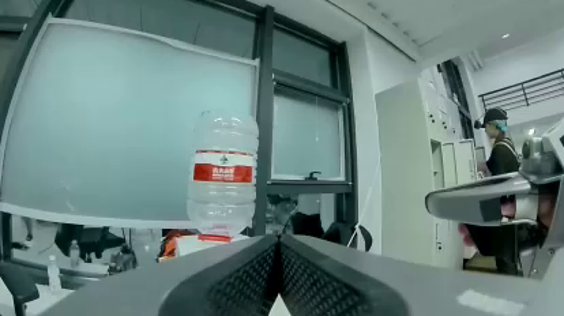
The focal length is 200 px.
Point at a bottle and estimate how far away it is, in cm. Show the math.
Position in the image: (225, 154)
Edge pixels: (192, 174), (254, 177)
Size in the image = √((254 - 192)² + (177 - 174)²) = 62 px
True size ≈ 20.2 cm
Distance = focal length × true size / size in the image = 200 × 20.2 / 62 = 65.2 cm
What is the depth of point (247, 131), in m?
0.687
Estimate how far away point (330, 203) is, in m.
1.778
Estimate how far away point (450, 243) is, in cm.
117.5
